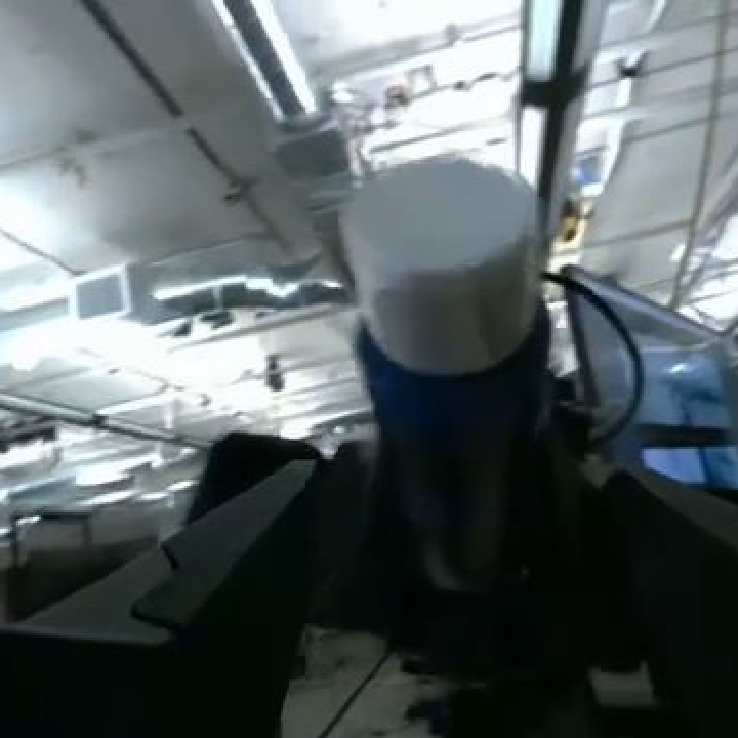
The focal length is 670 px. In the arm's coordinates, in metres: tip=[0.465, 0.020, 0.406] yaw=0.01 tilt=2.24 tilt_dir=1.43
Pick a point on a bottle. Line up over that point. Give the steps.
Bottle: at (456, 452)
Spot straight below the gripper: (471, 491)
Offset right in the image ≈ 0.000 m
Offset up in the image ≈ 0.003 m
Image right, in the arm's axes = (cos(yaw), sin(yaw)) = (cos(0.01), sin(0.01)) = (1.000, 0.010)
Image up, in the arm's axes = (-sin(yaw), cos(yaw)) = (-0.010, 1.000)
Move = offset right × image right + offset up × image up = 0.000 × (1.000, 0.010) + 0.003 × (-0.010, 1.000) = (0.000, 0.003) m
New position = tip + move = (0.465, 0.020) + (0.000, 0.003) = (0.465, 0.023) m
Distance to move = √(0.000² + 0.003²) = 0.003 m
Lined up before the move (within 0.02 m)? 0.003 < 0.02, so yes
